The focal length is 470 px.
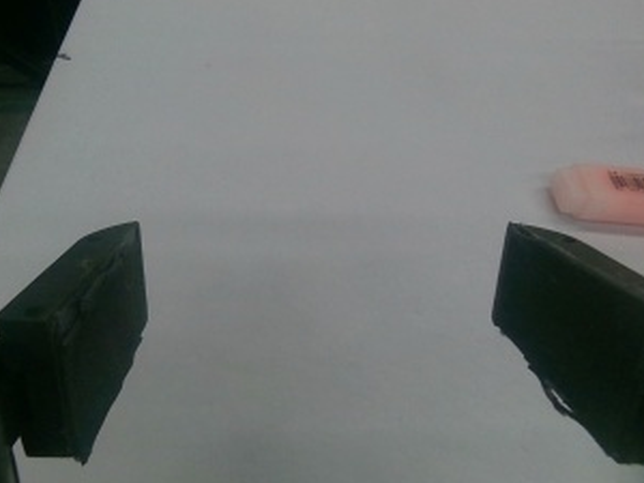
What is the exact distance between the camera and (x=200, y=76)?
0.239 m

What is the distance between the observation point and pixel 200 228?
177mm

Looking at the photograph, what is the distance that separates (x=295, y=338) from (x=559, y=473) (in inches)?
3.36

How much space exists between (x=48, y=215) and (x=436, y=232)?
0.504ft

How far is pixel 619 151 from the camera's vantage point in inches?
9.52

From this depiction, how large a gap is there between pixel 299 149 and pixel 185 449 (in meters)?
0.135

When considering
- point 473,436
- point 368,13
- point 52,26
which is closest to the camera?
point 473,436

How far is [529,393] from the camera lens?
0.155 m

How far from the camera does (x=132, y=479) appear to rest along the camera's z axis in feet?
0.398

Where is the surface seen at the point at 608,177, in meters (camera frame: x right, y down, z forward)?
(0.116, -0.026, 0.203)

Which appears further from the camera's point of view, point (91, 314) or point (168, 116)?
point (168, 116)

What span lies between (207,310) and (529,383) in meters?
0.108

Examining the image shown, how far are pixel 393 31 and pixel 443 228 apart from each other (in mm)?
157

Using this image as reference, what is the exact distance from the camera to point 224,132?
0.702ft

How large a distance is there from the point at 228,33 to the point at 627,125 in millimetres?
220

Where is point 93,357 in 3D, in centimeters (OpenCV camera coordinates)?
(-3.6, 1.8, 6.9)

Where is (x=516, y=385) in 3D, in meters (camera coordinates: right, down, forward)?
(0.062, 0.046, 0.156)

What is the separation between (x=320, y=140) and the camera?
21.9 cm

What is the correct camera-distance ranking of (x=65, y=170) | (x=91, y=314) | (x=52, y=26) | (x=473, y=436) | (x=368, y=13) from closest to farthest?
(x=91, y=314) < (x=473, y=436) < (x=65, y=170) < (x=368, y=13) < (x=52, y=26)

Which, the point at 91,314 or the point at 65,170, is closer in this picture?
the point at 91,314

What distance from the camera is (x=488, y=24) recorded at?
0.309 metres

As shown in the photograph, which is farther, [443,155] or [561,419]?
[443,155]

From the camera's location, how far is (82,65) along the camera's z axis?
0.767 ft
